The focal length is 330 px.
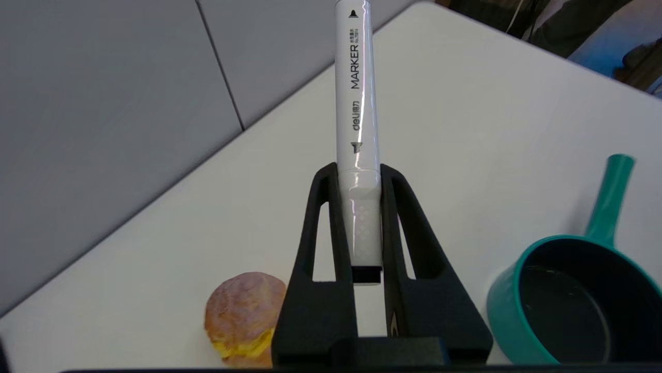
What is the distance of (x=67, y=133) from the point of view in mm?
266

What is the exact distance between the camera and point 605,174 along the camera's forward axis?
299mm

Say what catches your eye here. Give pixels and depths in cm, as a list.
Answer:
- black marker [355,104]: 12.6 cm

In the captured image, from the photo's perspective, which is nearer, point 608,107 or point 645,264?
point 645,264

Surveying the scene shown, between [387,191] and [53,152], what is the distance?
0.950ft

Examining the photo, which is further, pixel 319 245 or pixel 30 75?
pixel 319 245

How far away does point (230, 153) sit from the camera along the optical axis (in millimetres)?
405

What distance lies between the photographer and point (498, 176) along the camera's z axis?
371 mm

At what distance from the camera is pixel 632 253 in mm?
319

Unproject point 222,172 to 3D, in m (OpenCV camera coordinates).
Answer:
(-0.134, -0.022, 0.391)

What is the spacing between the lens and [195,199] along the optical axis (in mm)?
375

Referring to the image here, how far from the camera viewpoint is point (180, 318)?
309 millimetres

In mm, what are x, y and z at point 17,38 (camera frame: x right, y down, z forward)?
(-204, -98, 213)

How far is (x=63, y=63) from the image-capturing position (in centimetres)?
23.8

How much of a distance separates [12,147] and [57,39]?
0.286ft

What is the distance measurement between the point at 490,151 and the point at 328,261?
0.750 ft

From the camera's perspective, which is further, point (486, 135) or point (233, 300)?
point (486, 135)

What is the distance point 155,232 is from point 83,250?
7.1cm
